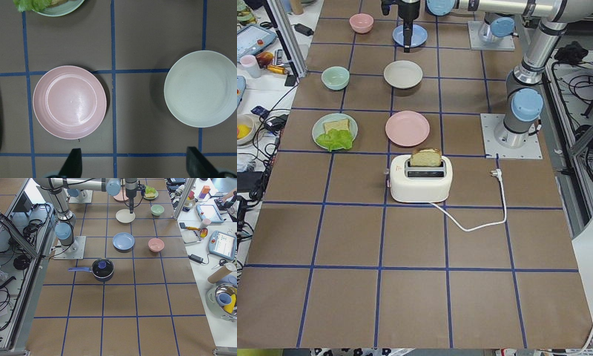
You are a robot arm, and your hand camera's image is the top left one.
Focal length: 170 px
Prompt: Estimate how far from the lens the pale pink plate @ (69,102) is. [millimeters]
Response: I'd estimate 488mm.

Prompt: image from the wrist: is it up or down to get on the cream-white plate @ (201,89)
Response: Shift up, then it points at the cream-white plate @ (201,89).

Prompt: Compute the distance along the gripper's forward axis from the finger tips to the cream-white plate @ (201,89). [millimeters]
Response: 312mm in the pointing direction.

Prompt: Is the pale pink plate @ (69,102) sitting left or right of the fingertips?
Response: From what I can see, left.

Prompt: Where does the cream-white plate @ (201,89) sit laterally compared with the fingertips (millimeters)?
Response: From here, 209mm to the right.

